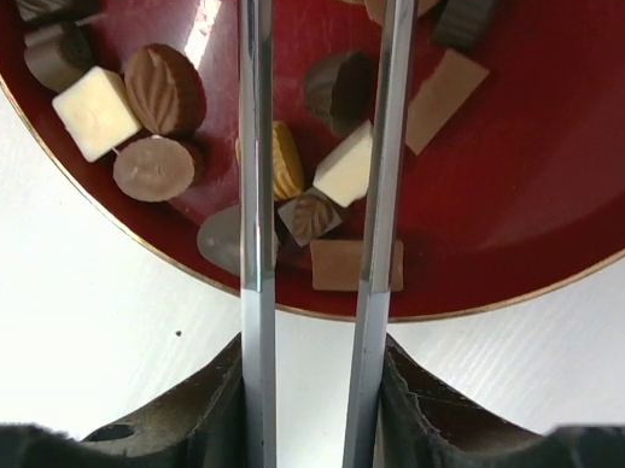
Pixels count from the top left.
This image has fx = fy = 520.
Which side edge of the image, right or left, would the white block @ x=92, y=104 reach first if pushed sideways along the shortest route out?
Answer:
Left.
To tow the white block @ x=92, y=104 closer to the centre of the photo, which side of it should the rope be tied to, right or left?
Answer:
Right.
